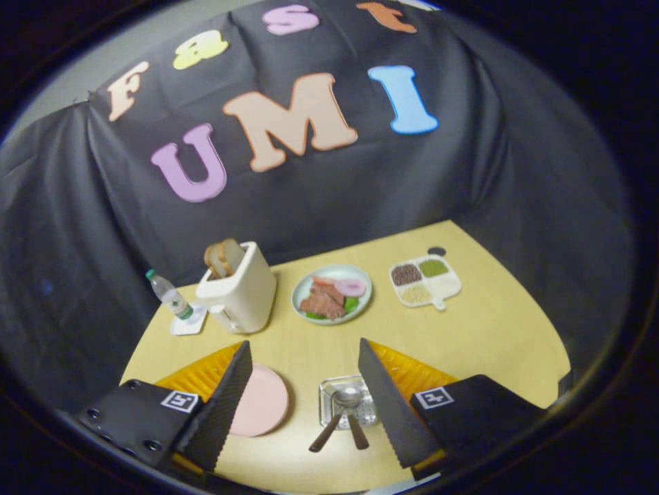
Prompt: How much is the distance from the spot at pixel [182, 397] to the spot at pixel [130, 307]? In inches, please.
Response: 45.6

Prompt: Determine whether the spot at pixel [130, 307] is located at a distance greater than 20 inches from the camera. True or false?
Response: True

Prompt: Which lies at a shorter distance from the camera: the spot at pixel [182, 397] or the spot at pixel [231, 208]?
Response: spot at pixel [182, 397]

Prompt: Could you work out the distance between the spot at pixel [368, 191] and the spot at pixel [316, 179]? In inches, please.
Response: 7.1

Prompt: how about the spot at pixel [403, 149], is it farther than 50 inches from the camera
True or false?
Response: False

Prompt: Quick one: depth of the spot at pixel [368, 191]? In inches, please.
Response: 28.7

